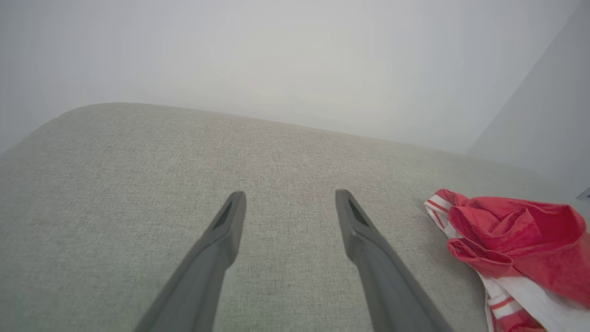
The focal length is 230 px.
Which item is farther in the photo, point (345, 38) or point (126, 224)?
point (345, 38)

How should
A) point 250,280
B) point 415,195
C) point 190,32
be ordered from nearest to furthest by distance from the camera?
point 250,280
point 415,195
point 190,32

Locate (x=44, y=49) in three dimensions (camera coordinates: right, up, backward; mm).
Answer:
(-524, 228, -442)

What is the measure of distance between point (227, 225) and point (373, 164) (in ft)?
0.894

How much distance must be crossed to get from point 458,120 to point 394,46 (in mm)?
322

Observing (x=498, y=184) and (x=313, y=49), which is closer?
(x=498, y=184)

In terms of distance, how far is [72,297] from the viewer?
14.1 centimetres

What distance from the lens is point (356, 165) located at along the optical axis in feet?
1.015

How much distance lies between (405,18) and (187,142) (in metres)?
0.509

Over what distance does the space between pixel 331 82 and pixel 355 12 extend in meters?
0.155

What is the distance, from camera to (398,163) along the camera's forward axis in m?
0.332

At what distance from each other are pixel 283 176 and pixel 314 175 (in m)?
0.039

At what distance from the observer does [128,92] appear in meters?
0.525

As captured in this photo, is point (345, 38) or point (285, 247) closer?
point (285, 247)

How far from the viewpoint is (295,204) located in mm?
237

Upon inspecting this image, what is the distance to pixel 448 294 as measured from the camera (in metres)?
0.191

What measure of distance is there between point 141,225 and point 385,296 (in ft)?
0.675

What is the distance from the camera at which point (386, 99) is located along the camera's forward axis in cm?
60.1

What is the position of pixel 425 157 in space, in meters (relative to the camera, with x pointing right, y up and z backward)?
(0.213, 0.000, -0.359)

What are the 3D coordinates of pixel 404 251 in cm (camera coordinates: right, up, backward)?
(10.9, -9.1, -21.5)

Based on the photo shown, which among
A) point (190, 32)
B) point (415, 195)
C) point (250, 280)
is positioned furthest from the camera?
point (190, 32)

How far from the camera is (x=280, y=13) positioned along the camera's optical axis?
1.499 ft

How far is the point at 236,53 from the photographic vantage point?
496mm
